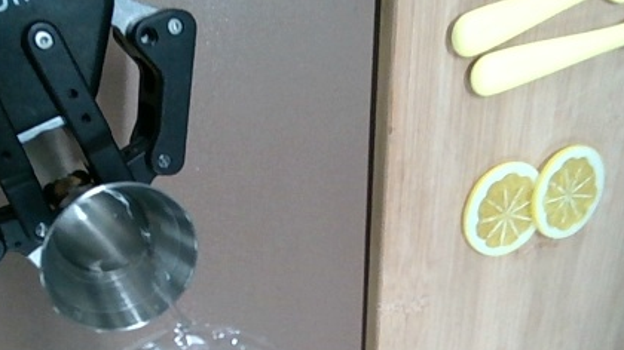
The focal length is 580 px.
Q1. Would a gripper nudging the wooden cutting board seen at <422, 200> straight to the image's closest side edge push it right or left?
A1. right

Q2. Moving the wooden cutting board seen at <422, 200> which way, right or left, would make it less off-centre in the picture?
A2. left

